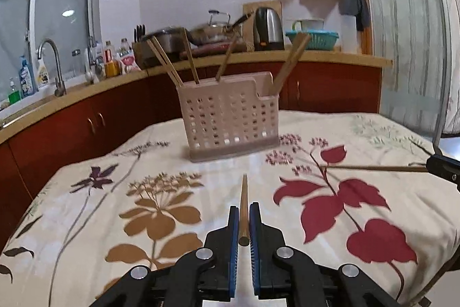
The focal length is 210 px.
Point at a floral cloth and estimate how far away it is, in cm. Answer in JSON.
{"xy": [141, 204], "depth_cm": 29.8}
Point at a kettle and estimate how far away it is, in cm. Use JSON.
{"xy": [267, 28], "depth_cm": 81.7}
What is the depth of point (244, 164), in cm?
37.7
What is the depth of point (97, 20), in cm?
102.6
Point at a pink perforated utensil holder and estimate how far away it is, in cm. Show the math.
Location: (227, 118)
Edge pixels: (184, 123), (277, 107)
Apparent size = √((277 − 184)² + (123 − 107)²) = 94 px
Real size ≈ 17.8 cm
Depth = focal length × real size ÷ apparent size = 210 × 17.8 ÷ 94 = 39.8 cm
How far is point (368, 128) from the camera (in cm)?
48.5
